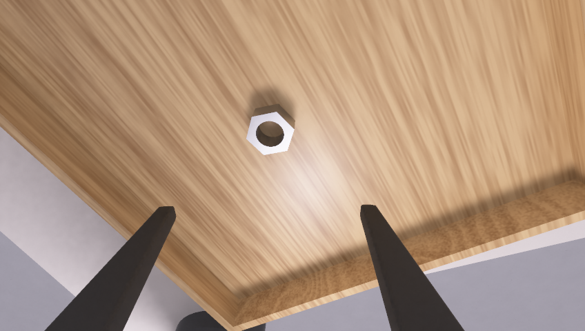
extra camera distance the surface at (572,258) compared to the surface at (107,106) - 102 cm.
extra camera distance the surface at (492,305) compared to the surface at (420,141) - 118 cm.
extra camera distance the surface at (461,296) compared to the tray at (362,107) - 117 cm.
